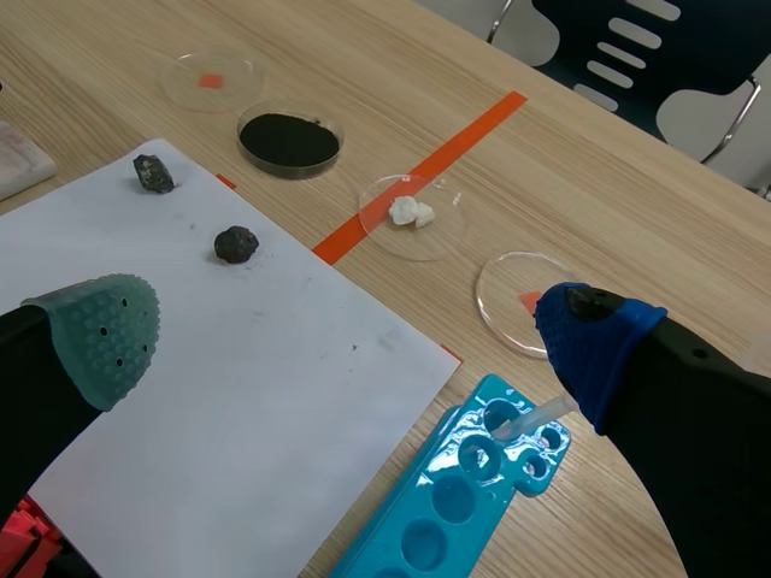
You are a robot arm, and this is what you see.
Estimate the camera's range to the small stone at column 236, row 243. I'd say 310 millimeters.
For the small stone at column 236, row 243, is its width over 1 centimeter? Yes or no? Yes.
